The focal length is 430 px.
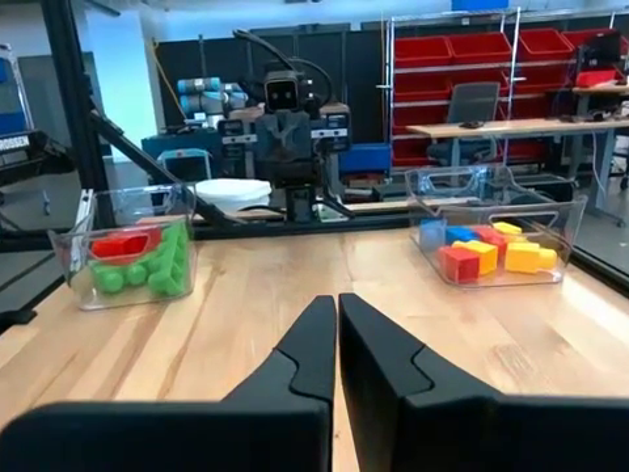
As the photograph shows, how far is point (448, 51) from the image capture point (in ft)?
13.956

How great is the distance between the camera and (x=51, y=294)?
1.882 feet

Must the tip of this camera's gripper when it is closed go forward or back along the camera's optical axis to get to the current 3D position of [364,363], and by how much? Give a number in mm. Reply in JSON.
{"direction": "back", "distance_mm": 33}

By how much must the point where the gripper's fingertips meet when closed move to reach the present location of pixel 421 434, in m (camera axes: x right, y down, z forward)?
(0.008, 0.006, -0.056)

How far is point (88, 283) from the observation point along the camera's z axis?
20.40 inches

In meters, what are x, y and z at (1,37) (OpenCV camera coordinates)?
(-3.156, -2.005, 4.089)

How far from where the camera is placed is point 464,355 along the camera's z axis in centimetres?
40.7

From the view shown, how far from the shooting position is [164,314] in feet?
1.658

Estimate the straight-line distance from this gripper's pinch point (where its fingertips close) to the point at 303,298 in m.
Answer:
0.424

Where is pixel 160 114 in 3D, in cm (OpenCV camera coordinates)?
(-180.2, -141.7, 485.4)

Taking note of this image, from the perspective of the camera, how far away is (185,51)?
4.617m

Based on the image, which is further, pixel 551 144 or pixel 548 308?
pixel 551 144

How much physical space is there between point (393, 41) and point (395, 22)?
304mm

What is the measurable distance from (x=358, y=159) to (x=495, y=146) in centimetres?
117.1

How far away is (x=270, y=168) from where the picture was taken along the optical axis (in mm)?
729

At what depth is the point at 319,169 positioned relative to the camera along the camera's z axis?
725 mm

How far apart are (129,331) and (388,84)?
14.253ft

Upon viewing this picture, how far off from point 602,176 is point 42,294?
165.15 inches

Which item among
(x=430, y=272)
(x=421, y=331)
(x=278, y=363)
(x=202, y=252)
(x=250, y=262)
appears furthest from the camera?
(x=202, y=252)

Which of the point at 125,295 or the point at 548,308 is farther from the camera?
the point at 125,295

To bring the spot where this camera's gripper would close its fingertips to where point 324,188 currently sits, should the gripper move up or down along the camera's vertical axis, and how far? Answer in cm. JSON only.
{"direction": "up", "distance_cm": 10.5}

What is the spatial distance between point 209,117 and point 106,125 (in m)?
2.218

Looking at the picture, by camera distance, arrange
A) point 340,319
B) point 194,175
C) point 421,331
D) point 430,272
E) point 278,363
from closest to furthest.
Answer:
point 278,363 < point 340,319 < point 421,331 < point 430,272 < point 194,175

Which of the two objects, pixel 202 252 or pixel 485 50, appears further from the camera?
pixel 485 50

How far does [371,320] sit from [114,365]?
1.304ft

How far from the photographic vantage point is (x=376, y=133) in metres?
4.660

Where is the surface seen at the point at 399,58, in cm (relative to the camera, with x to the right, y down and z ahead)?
(85.2, -180.2, 432.7)
